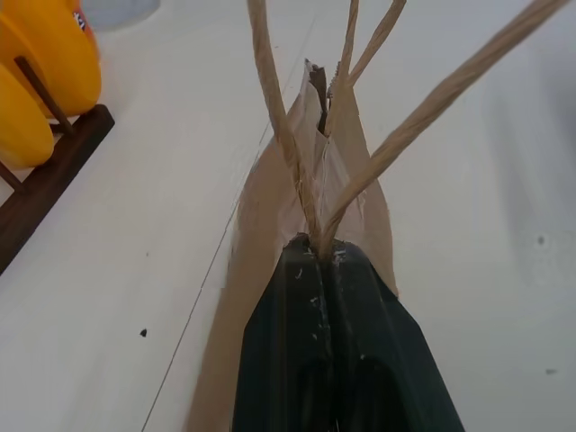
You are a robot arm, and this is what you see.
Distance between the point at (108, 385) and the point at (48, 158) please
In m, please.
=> 0.192m or so.
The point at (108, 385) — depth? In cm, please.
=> 21.9cm, roughly.
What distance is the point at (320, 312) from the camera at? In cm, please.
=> Roughly 6.3cm from the viewpoint.
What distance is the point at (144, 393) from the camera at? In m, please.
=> The camera is 0.215m from the point at (144, 393).
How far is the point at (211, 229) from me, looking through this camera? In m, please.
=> Roughly 0.282m.
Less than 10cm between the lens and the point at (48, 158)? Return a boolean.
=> False
